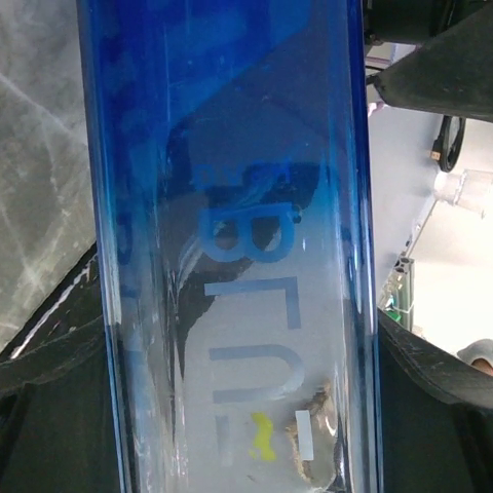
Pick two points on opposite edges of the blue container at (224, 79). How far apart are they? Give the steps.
Real size: about 5.6 cm
Opposite edges: (100, 252), (370, 240)
Size in pixels = sqrt((370 - 100)^2 + (252 - 240)^2) = 270 px
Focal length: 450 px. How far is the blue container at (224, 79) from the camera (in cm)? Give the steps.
Distance from the camera = focal length * real size / size in pixels = 450 * 5.6 / 270 = 9.3 cm
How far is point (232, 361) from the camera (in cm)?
9.3
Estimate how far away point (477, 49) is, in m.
0.171
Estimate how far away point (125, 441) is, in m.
0.096
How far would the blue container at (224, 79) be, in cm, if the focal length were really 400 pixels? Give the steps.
Distance from the camera = focal length * real size / size in pixels = 400 * 5.6 / 270 = 8.3 cm
